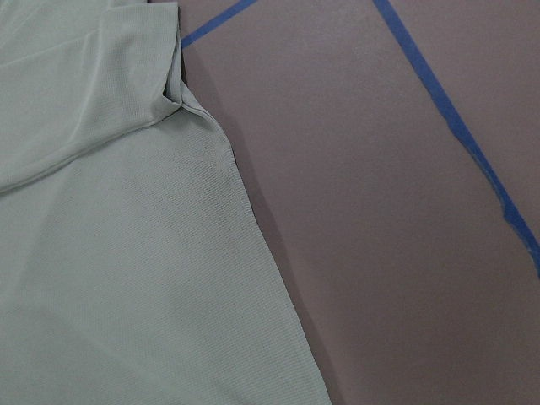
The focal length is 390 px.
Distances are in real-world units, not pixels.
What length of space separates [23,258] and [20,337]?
0.073 m

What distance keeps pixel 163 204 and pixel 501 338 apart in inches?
10.58

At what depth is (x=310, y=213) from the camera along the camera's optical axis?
0.969 ft

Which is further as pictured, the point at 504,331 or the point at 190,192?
the point at 190,192

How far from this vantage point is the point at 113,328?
0.329 metres

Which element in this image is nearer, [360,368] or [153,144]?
[360,368]

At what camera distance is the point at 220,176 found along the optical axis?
0.325 m

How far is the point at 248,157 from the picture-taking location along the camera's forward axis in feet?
1.052

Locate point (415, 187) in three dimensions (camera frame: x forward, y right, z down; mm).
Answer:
(274, 102, -10)

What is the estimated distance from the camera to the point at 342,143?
0.297 meters

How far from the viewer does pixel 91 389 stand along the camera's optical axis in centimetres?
32.7

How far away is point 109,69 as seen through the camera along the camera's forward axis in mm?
380

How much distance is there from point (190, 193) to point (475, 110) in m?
0.227

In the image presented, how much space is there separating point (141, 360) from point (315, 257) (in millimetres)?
166

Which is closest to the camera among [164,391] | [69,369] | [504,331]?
[504,331]

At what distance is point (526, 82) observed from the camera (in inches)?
10.34

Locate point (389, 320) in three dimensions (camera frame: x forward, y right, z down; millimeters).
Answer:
(265, 80, 81)

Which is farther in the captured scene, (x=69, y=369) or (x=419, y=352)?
(x=69, y=369)

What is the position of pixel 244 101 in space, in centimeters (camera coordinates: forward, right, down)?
(33.1, -2.3, -8.5)

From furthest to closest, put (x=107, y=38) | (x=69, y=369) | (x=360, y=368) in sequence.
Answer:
(x=107, y=38), (x=69, y=369), (x=360, y=368)

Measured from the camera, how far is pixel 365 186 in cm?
28.6

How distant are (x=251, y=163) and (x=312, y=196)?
0.059m

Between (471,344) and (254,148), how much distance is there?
0.208 metres
